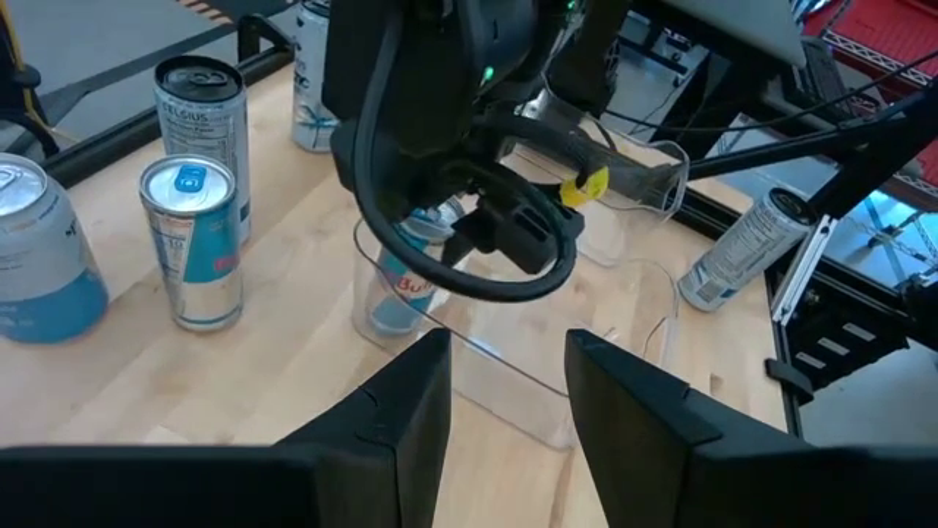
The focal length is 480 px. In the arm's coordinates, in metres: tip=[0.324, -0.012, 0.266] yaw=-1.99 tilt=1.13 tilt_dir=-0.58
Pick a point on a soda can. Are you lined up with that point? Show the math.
Soda can: pixel (53, 292)
Spot straight below the gripper: below the picture
Gap right in the picture ≈ -0.221 m
Gap up in the picture ≈ 0.133 m
Picture right, in the arm's axes = (cos(yaw), sin(yaw)) = (cos(-1.99), sin(-1.99)) = (-0.407, -0.913)
Picture up, in the arm's axes = (-sin(yaw), cos(yaw)) = (0.913, -0.407)
Move = gap right · picture right + gap up · picture up = -0.221 · (-0.407, -0.913) + 0.133 · (0.913, -0.407) = (0.211, 0.148) m
Target = tip + move = (0.324, -0.012) + (0.211, 0.148) = (0.535, 0.136) m
Distance to move = √(0.211² + 0.148²) = 0.258 m
Lined up (within 0.02 m)? 0.258 ≥ 0.02, so no
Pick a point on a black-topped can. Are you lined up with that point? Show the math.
Black-topped can: pixel (200, 90)
Spot straight below the gripper: below the picture
Gap right in the picture ≈ -0.166 m
Gap up in the picture ≈ 0.243 m
Picture right, in the arm's axes = (cos(yaw), sin(yaw)) = (cos(-1.99), sin(-1.99)) = (-0.407, -0.913)
Picture up, in the arm's axes = (-sin(yaw), cos(yaw)) = (0.913, -0.407)
Move = gap right · picture right + gap up · picture up = -0.166 · (-0.407, -0.913) + 0.243 · (0.913, -0.407) = (0.289, 0.053) m
Target = tip + move = (0.324, -0.012) + (0.289, 0.053) = (0.613, 0.041) m
Distance to move = √(0.289² + 0.053²) = 0.294 m
Lined up (within 0.02 m)? 0.294 ≥ 0.02, so no
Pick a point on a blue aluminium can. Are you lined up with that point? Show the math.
Blue aluminium can: pixel (425, 229)
Spot straight below the gripper: below the picture
Gap right in the picture ≈ -0.002 m
Gap up in the picture ≈ 0.179 m
Picture right, in the arm's axes = (cos(yaw), sin(yaw)) = (cos(-1.99), sin(-1.99)) = (-0.407, -0.913)
Picture up, in the arm's axes = (-sin(yaw), cos(yaw)) = (0.913, -0.407)
Move = gap right · picture right + gap up · picture up = -0.002 · (-0.407, -0.913) + 0.179 · (0.913, -0.407) = (0.164, -0.071) m
Target = tip + move = (0.324, -0.012) + (0.164, -0.071) = (0.488, -0.083) m
Distance to move = √(0.164² + (-0.071)²) = 0.179 m
Lined up (within 0.02 m)? 0.179 ≥ 0.02, so no
